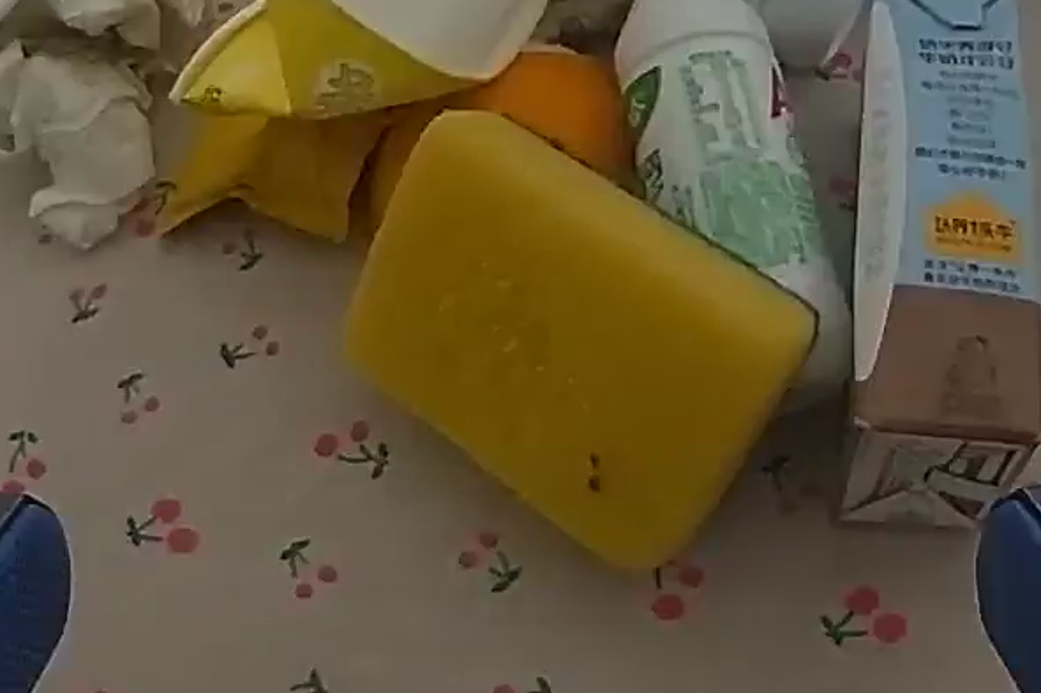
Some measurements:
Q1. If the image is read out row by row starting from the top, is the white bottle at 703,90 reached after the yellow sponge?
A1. no

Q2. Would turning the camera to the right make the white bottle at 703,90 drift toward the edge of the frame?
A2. no

